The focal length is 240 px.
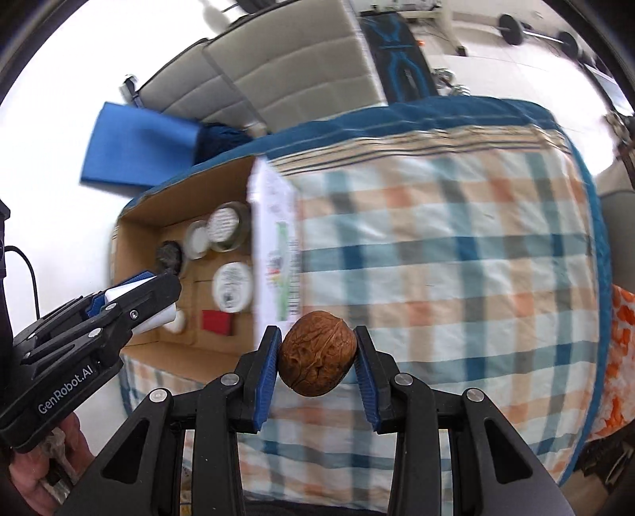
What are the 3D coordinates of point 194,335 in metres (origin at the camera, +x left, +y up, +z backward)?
(0.206, -0.112, -0.372)

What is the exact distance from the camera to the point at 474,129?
22.7 cm

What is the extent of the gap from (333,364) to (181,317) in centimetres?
36.7

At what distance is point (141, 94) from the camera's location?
21.25 inches

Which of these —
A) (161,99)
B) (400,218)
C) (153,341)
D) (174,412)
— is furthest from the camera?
(161,99)

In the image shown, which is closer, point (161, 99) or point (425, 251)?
point (425, 251)

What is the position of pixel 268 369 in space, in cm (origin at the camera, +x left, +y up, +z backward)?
(2.0, -4.2, -9.5)

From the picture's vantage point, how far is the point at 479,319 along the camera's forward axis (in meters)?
0.232

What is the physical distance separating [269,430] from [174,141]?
0.906 metres

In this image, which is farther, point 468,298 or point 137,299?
point 468,298

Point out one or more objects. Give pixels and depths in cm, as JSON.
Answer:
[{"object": "brown walnut", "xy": [318, 353], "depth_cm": 10.1}]

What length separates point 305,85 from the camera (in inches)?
21.73

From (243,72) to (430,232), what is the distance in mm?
627

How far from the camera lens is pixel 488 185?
0.231 m

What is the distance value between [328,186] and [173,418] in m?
0.305

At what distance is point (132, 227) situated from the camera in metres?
0.372

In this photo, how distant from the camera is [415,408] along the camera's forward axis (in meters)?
0.065

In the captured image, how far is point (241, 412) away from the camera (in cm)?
7.0
